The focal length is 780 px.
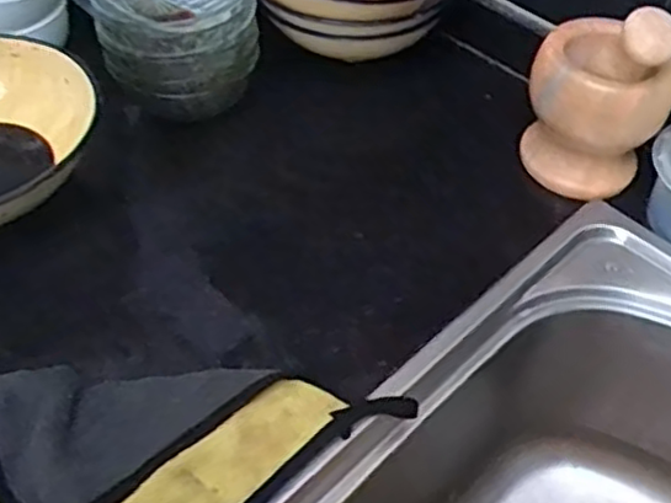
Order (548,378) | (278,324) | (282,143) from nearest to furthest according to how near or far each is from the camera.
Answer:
(278,324) → (548,378) → (282,143)

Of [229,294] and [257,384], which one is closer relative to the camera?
[257,384]

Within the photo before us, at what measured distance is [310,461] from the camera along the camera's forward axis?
1.491ft

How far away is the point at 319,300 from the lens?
1.782 feet

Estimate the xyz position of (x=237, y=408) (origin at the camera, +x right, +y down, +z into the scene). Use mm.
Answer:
(-57, 92, 473)

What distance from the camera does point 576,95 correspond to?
53.8 centimetres

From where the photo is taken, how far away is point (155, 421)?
466 mm

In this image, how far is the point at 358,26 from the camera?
2.059 ft

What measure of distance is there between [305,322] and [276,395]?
0.064 meters

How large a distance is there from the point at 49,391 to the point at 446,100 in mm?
411

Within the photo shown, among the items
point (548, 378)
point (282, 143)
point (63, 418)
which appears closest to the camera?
point (63, 418)

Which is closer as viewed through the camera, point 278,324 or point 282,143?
point 278,324

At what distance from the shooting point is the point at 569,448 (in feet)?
2.118

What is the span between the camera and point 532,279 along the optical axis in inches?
21.75

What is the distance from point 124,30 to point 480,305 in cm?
32.0

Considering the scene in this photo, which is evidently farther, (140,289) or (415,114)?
(415,114)

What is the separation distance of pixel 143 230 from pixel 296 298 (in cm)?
12.9

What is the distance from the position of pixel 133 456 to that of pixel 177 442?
0.024 m

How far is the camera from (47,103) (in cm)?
59.5

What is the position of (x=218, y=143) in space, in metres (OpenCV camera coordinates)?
(-0.095, -0.089, 0.643)

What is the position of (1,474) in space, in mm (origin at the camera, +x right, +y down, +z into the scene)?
(-178, 118, 441)

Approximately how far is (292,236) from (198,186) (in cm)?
8.9

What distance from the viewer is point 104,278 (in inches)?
21.71
